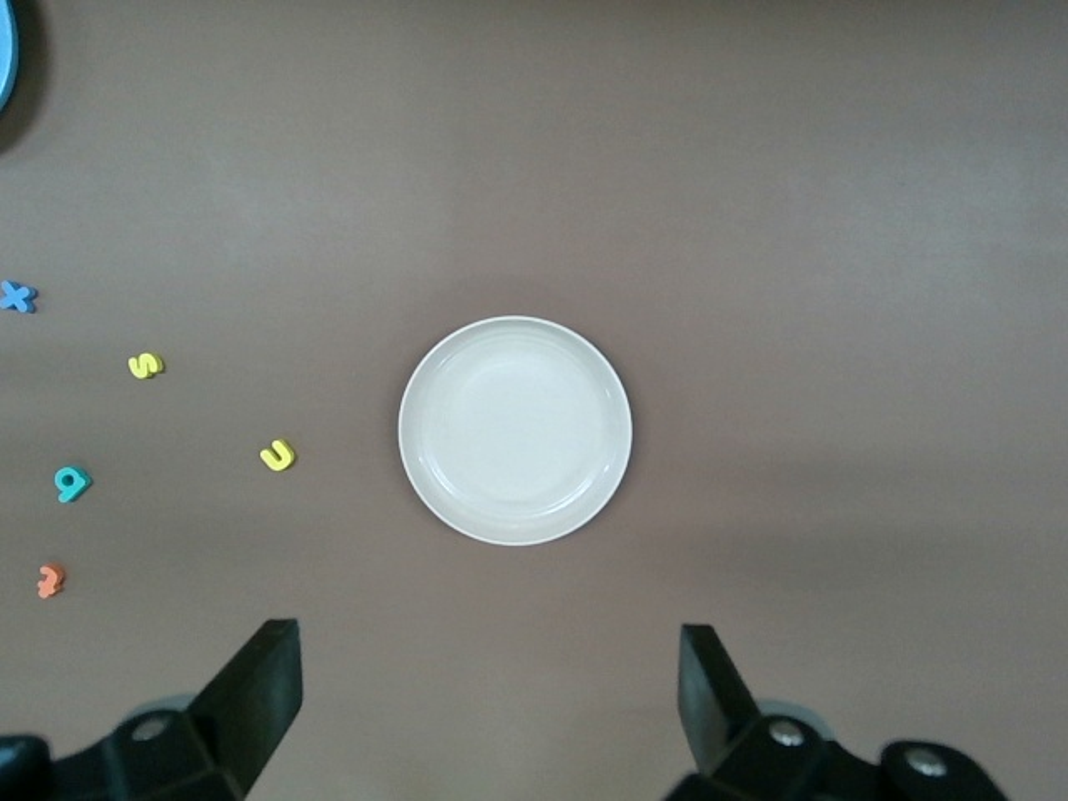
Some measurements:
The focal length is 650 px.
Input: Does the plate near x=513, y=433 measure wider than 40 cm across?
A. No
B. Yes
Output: A. No
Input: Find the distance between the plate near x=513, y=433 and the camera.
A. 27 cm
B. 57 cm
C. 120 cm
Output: B. 57 cm
